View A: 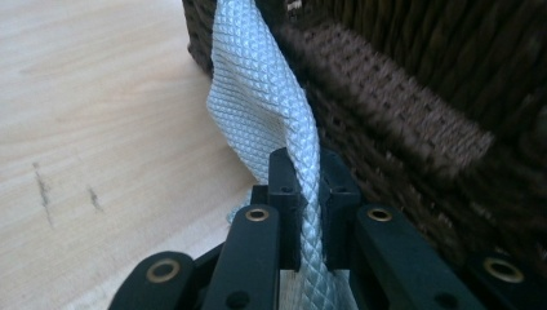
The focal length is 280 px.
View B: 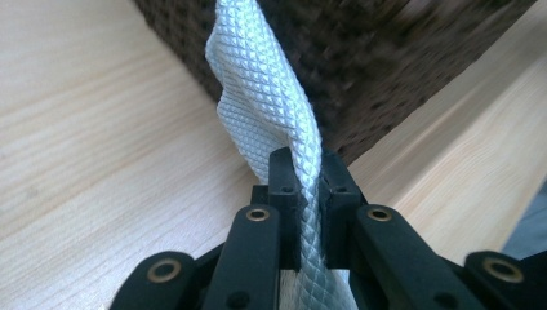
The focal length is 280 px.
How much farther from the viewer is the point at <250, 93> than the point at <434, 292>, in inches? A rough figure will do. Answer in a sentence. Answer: My estimate is 2 in.
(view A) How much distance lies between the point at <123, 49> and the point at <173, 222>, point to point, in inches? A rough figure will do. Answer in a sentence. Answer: It comes to 6 in.
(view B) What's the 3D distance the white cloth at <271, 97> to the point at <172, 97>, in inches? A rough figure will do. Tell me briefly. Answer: Straight line: 5 in.
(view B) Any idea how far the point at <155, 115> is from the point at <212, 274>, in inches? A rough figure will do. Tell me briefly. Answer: Best guess: 6 in.
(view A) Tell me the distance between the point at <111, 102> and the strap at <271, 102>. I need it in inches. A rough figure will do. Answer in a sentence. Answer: That's roughly 5 in.
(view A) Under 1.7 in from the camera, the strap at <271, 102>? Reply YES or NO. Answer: NO
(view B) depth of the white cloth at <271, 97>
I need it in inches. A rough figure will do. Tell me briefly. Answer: Depth: 4 in.
